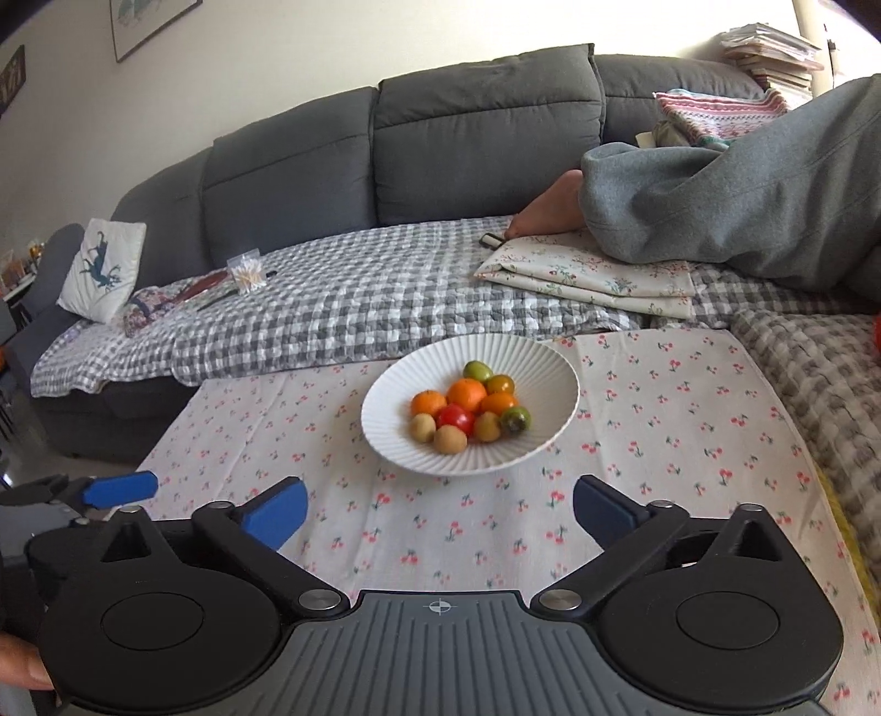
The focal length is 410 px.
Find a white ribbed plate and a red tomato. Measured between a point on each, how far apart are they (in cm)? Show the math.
White ribbed plate: at (545, 381), depth: about 40.9 cm
Red tomato: at (454, 413), depth: about 38.4 cm
Gap in the image plane: about 9.9 cm
Depth gap = 40.9 - 38.4 = 2.5 cm
Straight-line distance = sqrt(gap in the image plane^2 + depth gap^2) = sqrt(9.9^2 + 2.5^2) = 10.2 cm
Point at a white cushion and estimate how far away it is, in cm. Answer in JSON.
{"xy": [102, 274], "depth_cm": 103.0}
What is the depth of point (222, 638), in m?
0.04
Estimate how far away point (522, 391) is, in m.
0.42
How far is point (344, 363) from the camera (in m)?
0.56
